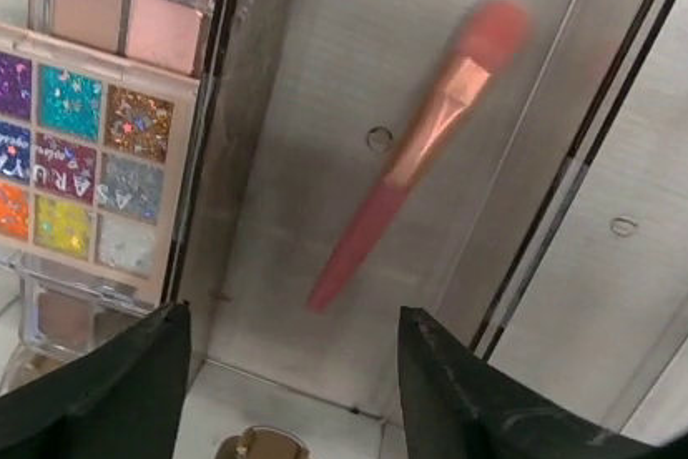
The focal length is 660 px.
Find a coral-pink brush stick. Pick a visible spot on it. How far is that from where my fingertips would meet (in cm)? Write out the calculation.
Where the fingertips would meet: pixel (291, 319), depth ≈ 14.9 cm
Coral-pink brush stick: pixel (496, 32), depth ≈ 17.9 cm
Forward = object depth − fingertip depth = 17.9 − 14.9 = 3.0 cm
Right of the fingertips ≈ 5.5 cm
Down from the fingertips ≈ -7.5 cm
Distance = √(forward² + right² + down²) = √(3.0² + 5.5² + (-7.5)²) = 9.8 cm
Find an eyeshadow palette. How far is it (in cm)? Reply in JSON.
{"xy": [63, 138], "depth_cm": 17.4}
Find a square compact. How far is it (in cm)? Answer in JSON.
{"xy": [100, 7], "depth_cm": 16.6}
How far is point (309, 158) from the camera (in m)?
0.209
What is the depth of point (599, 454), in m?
0.067
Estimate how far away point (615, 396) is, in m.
0.230
